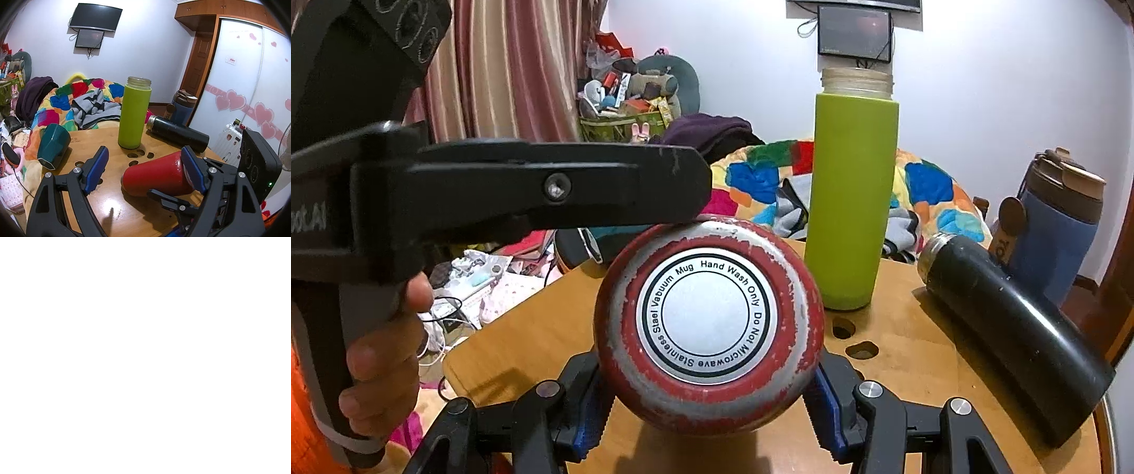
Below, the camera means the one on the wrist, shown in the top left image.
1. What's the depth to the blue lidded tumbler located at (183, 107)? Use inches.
The depth is 13.8 inches.
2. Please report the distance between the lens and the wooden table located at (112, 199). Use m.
Maybe 0.161 metres.
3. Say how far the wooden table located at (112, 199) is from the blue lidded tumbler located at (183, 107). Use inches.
I'd say 12.6 inches.
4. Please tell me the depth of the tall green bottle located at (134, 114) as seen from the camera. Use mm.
Looks like 250 millimetres.
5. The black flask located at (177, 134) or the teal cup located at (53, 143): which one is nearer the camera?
The teal cup, by the look of it.
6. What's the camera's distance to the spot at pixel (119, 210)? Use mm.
About 142 millimetres.
